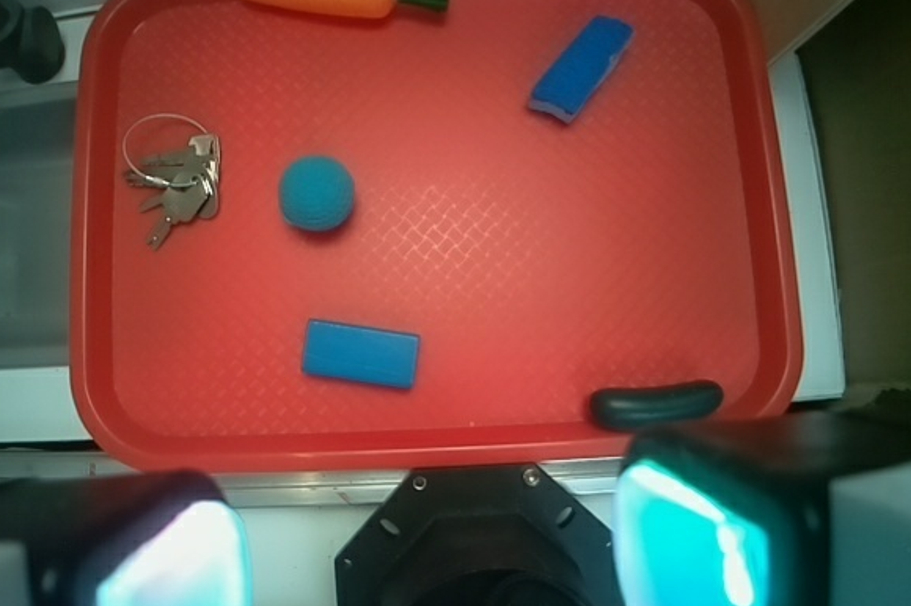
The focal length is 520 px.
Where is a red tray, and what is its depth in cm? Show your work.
Location: (431, 440)
Opposite edges: (73, 221), (783, 195)
Span in the image = √((783 − 73)² + (221 − 195)²) = 710 px
Real span ≈ 40.1 cm
Depth = focal length × real span ÷ span in the image = 520 × 40.1 ÷ 710 = 29.4 cm
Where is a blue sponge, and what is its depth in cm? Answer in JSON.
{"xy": [581, 68], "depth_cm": 28.7}
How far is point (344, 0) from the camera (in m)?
0.291
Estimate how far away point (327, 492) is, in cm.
28.1
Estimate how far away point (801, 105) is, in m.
0.304
